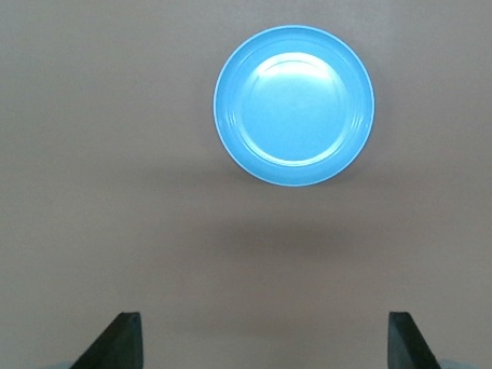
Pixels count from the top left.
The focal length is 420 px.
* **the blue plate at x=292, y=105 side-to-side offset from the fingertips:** right by 1.0cm
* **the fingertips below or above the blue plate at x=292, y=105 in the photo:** below
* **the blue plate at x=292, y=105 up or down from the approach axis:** up
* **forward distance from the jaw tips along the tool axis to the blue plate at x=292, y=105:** 37.7cm
